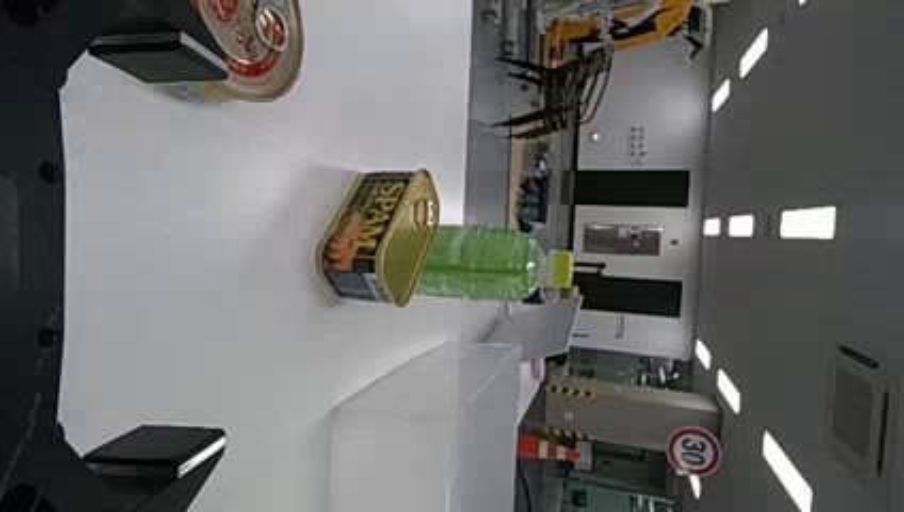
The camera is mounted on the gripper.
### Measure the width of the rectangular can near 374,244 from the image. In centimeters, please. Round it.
7 cm

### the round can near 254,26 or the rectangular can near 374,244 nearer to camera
The round can

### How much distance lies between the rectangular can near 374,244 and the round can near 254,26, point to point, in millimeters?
136 mm

